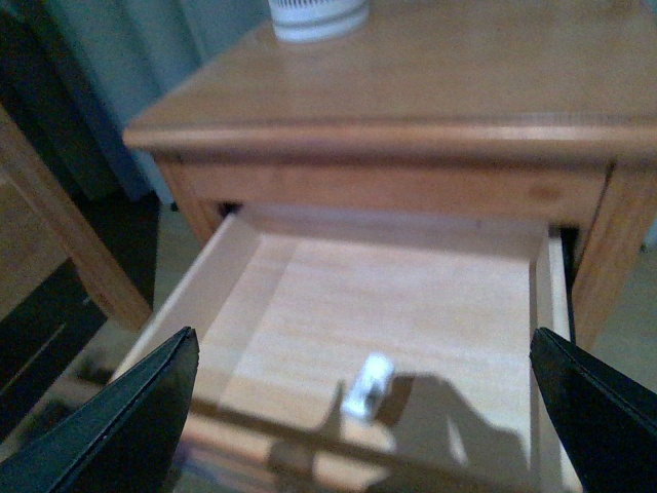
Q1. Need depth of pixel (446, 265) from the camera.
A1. 42.4 centimetres

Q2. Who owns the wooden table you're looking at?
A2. I can't tell from the photo who owns the table.

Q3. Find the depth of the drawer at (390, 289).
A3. 41.8 centimetres

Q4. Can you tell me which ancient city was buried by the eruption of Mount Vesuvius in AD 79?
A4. Pompeii was buried by the eruption of Mount Vesuvius in AD 79.

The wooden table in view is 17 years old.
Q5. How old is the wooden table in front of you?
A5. 17 years old

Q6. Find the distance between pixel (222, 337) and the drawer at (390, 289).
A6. 17.7 centimetres

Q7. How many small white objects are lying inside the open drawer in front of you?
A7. There is one small white object in the drawer.

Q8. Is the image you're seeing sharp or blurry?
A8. Blurry

